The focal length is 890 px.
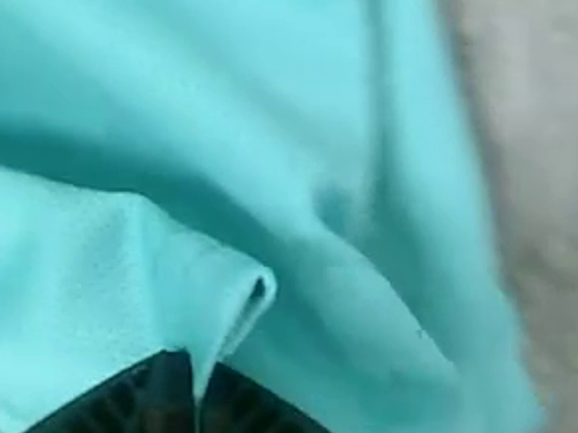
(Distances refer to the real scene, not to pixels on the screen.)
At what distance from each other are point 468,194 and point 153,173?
5.6cm

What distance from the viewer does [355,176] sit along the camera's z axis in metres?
0.156

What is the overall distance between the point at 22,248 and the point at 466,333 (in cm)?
8.2

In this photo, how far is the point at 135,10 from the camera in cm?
14.6

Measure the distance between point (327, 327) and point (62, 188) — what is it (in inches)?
2.12

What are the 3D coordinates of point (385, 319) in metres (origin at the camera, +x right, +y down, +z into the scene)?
(0.017, 0.019, 0.161)

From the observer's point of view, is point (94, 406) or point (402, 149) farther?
point (402, 149)

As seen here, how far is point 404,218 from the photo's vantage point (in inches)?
6.33

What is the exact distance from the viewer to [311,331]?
0.164 metres

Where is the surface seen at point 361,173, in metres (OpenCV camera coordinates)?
(0.013, -0.008, 0.156)

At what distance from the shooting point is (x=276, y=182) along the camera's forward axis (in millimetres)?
152

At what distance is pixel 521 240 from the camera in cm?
18.1

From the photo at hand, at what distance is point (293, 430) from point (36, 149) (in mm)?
73

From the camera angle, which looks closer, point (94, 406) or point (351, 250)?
point (94, 406)

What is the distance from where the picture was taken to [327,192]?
15.6 centimetres

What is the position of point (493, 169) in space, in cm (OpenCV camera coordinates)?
(4.0, -0.9, 17.5)

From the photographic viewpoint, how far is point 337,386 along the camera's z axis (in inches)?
6.58

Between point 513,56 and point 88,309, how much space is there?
0.089m

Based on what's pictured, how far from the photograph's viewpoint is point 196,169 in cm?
15.4

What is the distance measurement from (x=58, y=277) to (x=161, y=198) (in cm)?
2.4
